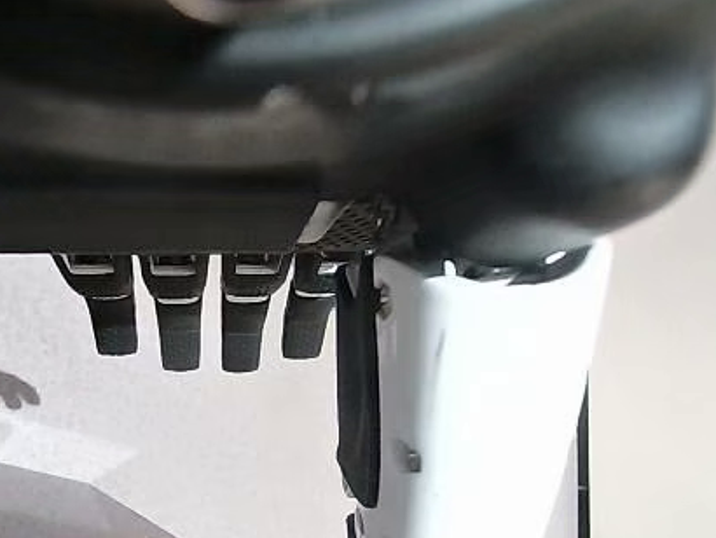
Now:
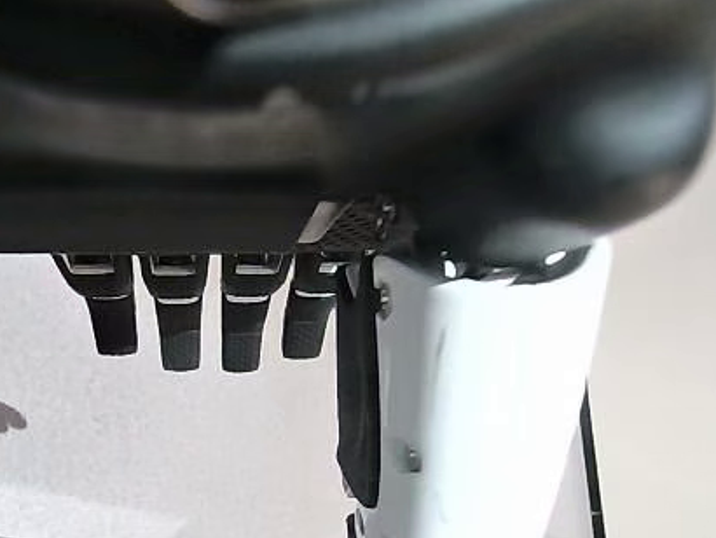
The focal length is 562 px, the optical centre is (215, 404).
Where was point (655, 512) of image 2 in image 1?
[642, 488]
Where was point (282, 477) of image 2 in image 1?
[243, 418]
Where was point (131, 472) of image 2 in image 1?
[80, 396]
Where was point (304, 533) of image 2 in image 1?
[263, 476]
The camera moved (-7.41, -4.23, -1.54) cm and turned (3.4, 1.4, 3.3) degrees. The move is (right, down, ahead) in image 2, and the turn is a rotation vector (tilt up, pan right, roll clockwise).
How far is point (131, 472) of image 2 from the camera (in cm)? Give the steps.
Match in image 1: (80, 396)
Lens distortion: small
With the camera's turn undone = (80, 396) rotated by (-3.4, -1.4, -3.3) degrees = (66, 438)
Parallax in x = 66 - 131 = -65 px
Pixels from centre = 66 - 215 = -149 px
Depth = (focal length * move right - pixels from centre * move ahead) / parallax = (562 * (-7.41) - (-149) * (-1.54)) / (-65) = (-4164.42 - 229.46) / (-65) = -4393.88 / (-65) = 67.6 cm
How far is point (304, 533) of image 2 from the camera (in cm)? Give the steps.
Match in image 1: (263, 476)
Lens distortion: small
With the camera's turn undone = (263, 476) rotated by (-3.4, -1.4, -3.3) degrees = (255, 507)
Parallax in x = 255 - 304 = -49 px
Pixels from centre = 255 - 215 = 40 px
Depth = (focal length * move right - pixels from centre * move ahead) / parallax = (562 * (-7.41) - 40 * (-1.54)) / (-49) = (-4164.42 - (-61.6)) / (-49) = -4102.82 / (-49) = 83.7 cm
